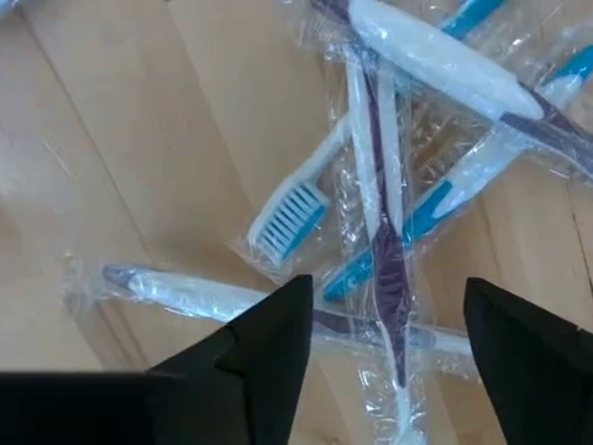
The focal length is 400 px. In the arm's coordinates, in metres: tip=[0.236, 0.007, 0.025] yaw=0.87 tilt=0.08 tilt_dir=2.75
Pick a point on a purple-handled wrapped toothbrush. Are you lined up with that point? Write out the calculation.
Purple-handled wrapped toothbrush: at (382, 235)
Going straight down, the gripper lands at: (385, 260)
Offset right in the image ≈ -0.001 m
Offset up in the image ≈ 0.008 m
Image right, in the arm's axes = (cos(yaw), sin(yaw)) = (cos(0.87), sin(0.87)) = (0.645, 0.764)
Image up, in the arm's axes = (-sin(yaw), cos(yaw)) = (-0.764, 0.645)
Move = offset right × image right + offset up × image up = -0.001 × (0.645, 0.764) + 0.008 × (-0.764, 0.645) = (-0.007, 0.004) m
Target = tip + move = (0.236, 0.007) + (-0.007, 0.004) = (0.229, 0.011) m
Length of the move = √((-0.007)² + 0.004²) = 0.008 m
Lined up (within 0.02 m)? 0.008 < 0.02, so yes
